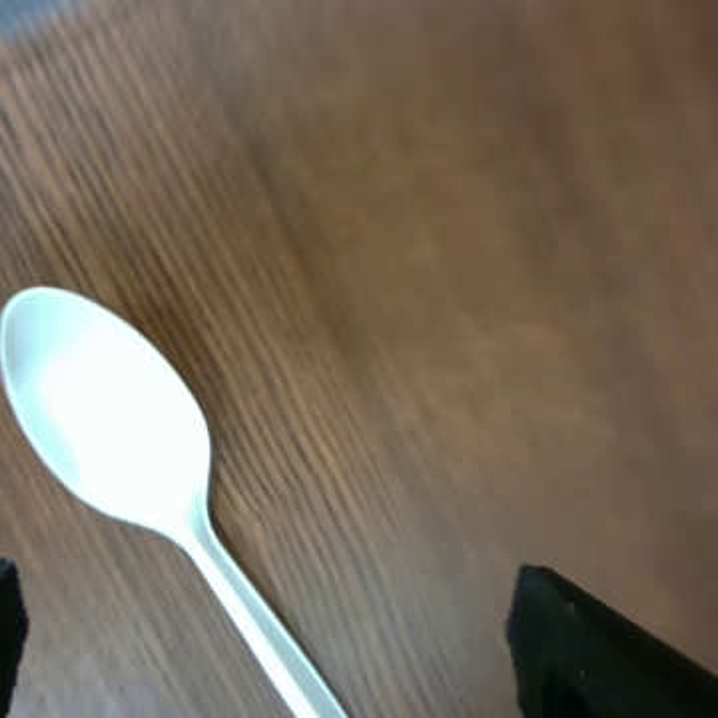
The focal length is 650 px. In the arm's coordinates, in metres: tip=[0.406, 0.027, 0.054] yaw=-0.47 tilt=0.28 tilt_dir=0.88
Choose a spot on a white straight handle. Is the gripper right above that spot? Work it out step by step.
White straight handle: pixel (286, 665)
Spot straight below the gripper: (249, 457)
Gap right in the image ≈ 0.009 m
Gap up in the image ≈ -0.054 m
Image right, in the arm's axes = (cos(yaw), sin(yaw)) = (cos(-0.47), sin(-0.47)) = (0.892, -0.453)
Image up, in the arm's axes = (-sin(yaw), cos(yaw)) = (0.453, 0.892)
Move = gap right × image right + gap up × image up = 0.009 × (0.892, -0.453) + (-0.054) × (0.453, 0.892) = (-0.016, -0.052) m
Target = tip + move = (0.406, 0.027) + (-0.016, -0.052) = (0.390, -0.025) m
Length of the move = √((-0.016)² + (-0.052)²) = 0.054 m
Lined up (within 0.02 m)? 0.054 ≥ 0.02, so no
